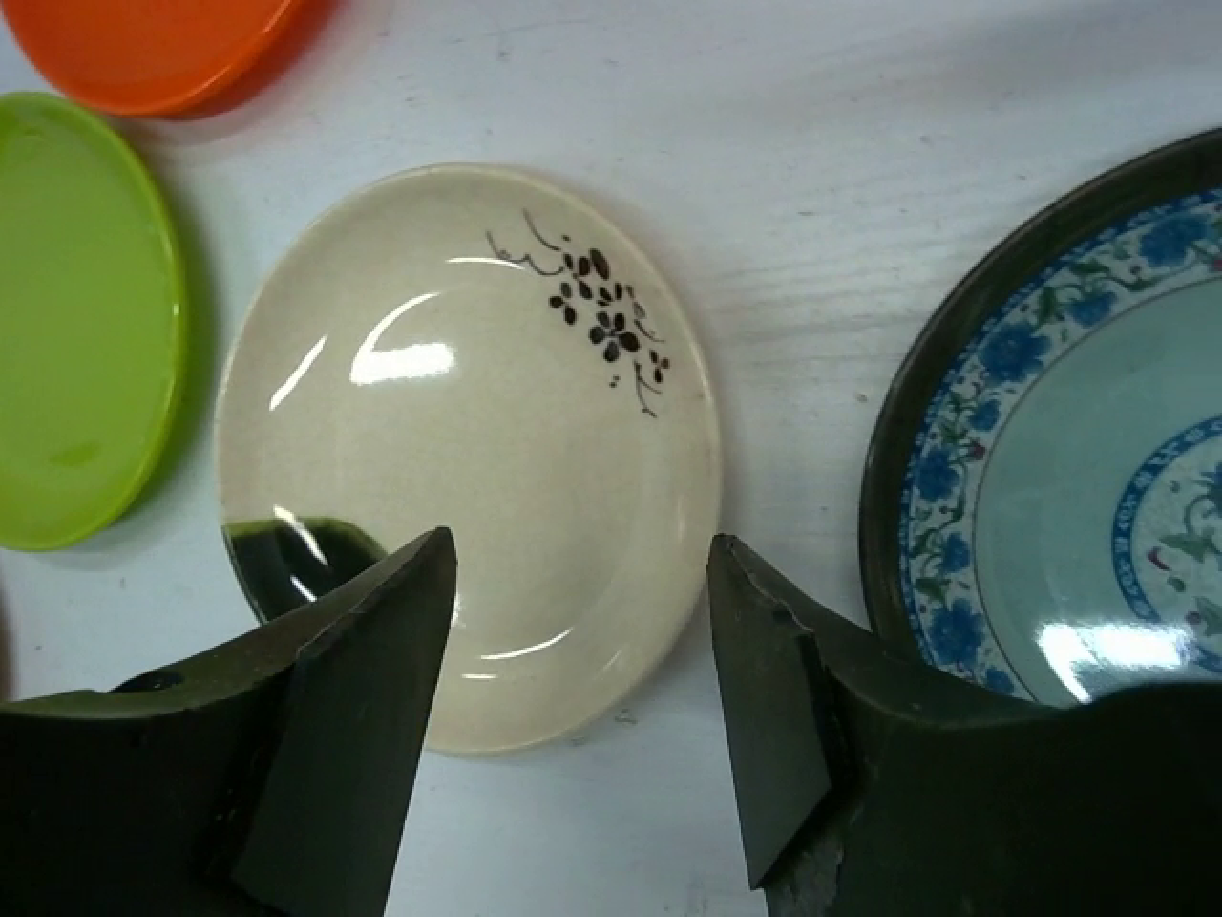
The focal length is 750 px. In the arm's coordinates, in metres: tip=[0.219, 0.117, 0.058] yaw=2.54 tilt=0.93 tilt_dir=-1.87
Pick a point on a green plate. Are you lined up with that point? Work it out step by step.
Green plate: pixel (90, 266)
Going straight down, the gripper lands at: (648, 533)
Gap right in the picture ≈ -0.197 m
Gap up in the picture ≈ 0.083 m
Picture right, in the arm's axes = (cos(yaw), sin(yaw)) = (cos(2.54), sin(2.54)) = (-0.824, 0.566)
Picture up, in the arm's axes = (-sin(yaw), cos(yaw)) = (-0.566, -0.824)
Move = gap right * picture right + gap up * picture up = -0.197 * (-0.824, 0.566) + 0.083 * (-0.566, -0.824) = (0.115, -0.180) m
New position = tip + move = (0.219, 0.117) + (0.115, -0.180) = (0.334, -0.063) m
Distance to move = sqrt(0.115^2 + (-0.180)^2) = 0.214 m
Lined up (within 0.02 m)? 0.214 >= 0.02, so no
